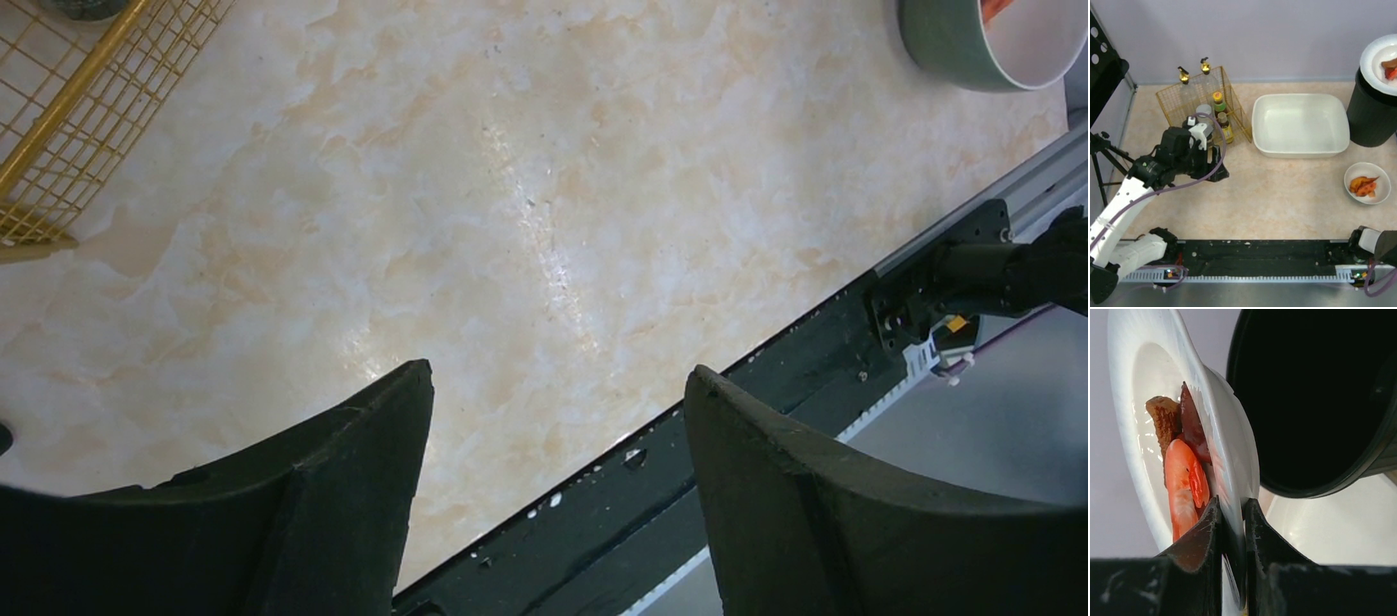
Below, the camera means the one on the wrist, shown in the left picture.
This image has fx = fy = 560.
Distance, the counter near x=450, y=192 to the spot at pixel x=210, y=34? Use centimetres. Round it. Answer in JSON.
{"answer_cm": 13}

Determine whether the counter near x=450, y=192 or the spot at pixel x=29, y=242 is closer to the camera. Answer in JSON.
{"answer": "spot at pixel x=29, y=242"}

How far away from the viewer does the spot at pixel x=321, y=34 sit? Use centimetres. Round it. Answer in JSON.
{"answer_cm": 28}

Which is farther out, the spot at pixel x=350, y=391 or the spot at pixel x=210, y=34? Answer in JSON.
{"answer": "spot at pixel x=350, y=391"}

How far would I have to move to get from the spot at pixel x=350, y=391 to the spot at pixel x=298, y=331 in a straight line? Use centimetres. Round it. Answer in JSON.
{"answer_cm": 4}

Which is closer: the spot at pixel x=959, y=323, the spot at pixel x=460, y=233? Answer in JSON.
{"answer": "spot at pixel x=460, y=233"}

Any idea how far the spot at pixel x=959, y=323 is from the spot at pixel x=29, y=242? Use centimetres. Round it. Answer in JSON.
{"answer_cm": 68}

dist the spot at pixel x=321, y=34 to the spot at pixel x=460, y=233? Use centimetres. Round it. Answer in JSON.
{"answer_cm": 12}

